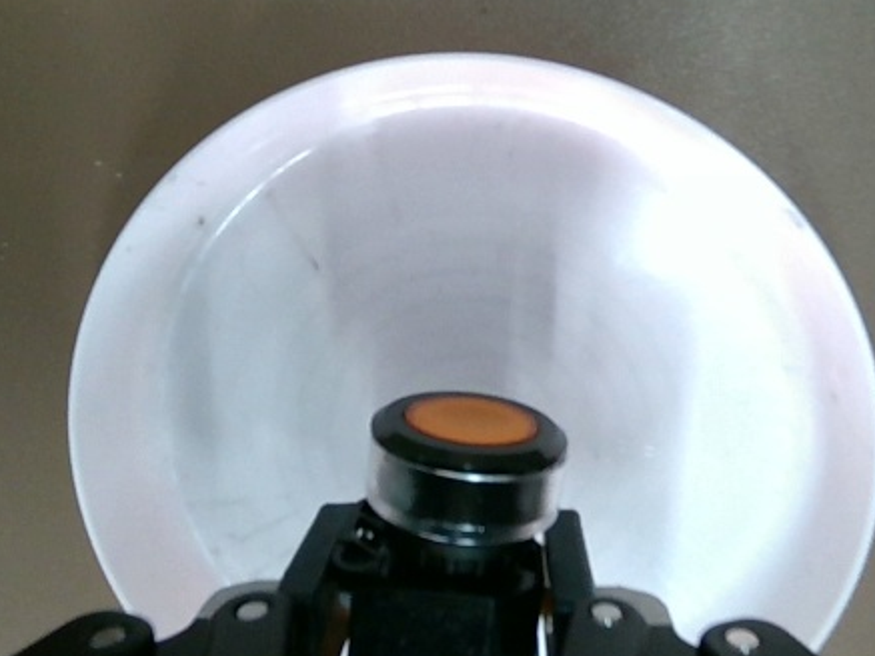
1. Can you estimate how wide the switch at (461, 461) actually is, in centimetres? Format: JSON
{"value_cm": 3.0}
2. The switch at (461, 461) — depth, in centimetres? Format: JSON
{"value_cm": 12.3}
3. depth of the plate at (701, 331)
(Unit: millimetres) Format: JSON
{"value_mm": 179}
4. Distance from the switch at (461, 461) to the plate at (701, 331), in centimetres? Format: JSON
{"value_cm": 7.8}
